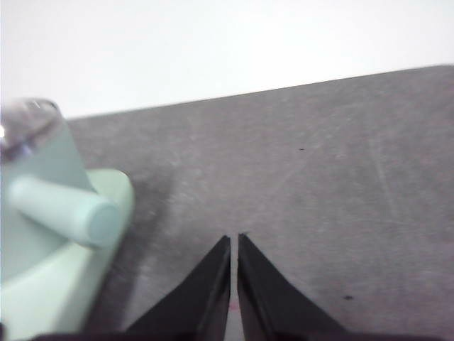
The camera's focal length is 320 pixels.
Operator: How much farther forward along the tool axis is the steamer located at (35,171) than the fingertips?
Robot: 11.3 cm
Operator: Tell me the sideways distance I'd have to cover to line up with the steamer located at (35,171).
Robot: left 14.4 cm
